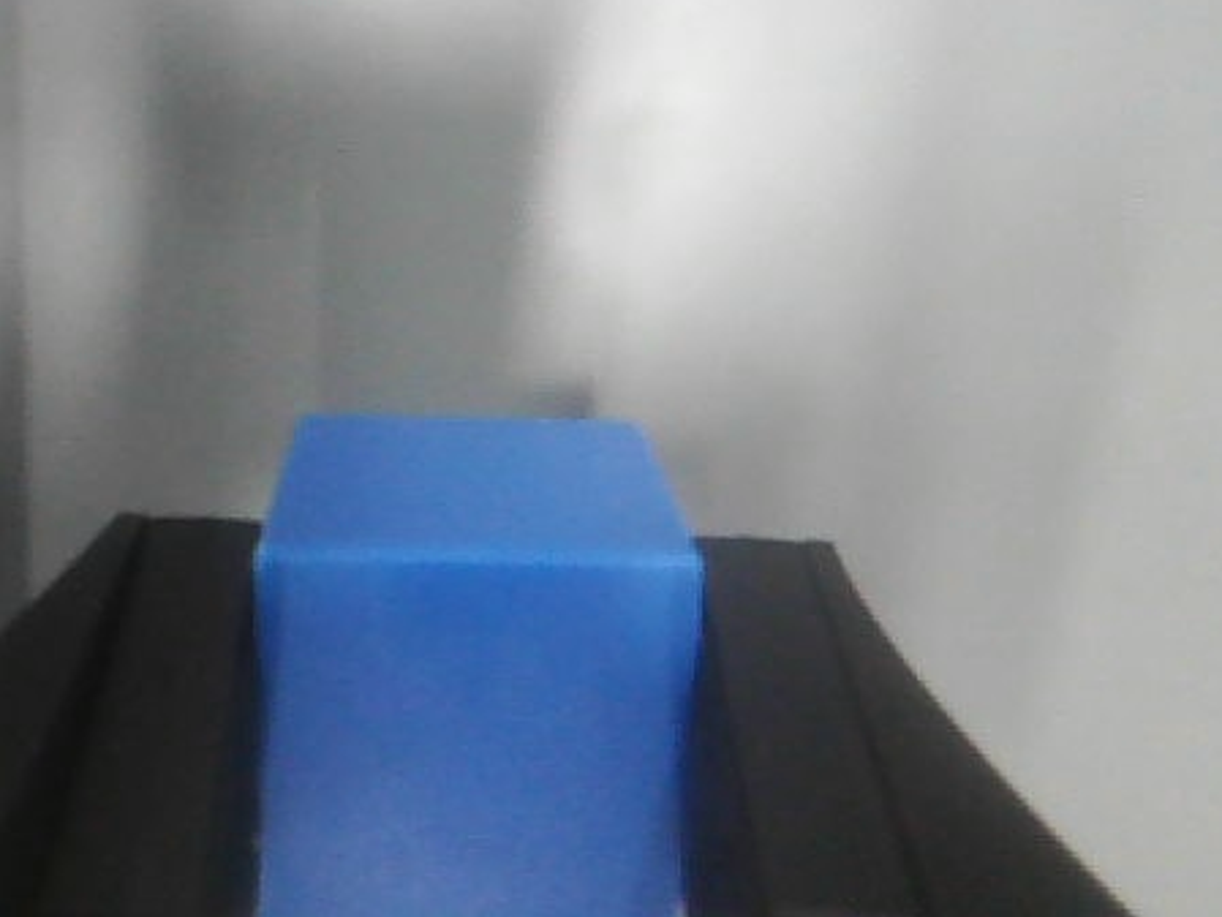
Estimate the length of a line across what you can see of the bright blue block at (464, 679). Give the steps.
Real size ≈ 3.3 cm
Edges: (266, 677), (691, 683)
Size in pixels = √((691 − 266)² + (683 − 677)²) = 425 px
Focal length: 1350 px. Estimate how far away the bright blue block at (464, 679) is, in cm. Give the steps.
Depth = focal length × real size / size in pixels = 1350 × 3.3 / 425 = 10.5 cm
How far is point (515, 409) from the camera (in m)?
0.152
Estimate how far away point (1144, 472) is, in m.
0.161
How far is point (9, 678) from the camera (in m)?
0.089
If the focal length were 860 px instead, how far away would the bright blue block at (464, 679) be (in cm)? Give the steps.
Depth = focal length × real size / size in pixels = 860 × 3.3 / 425 = 6.7 cm
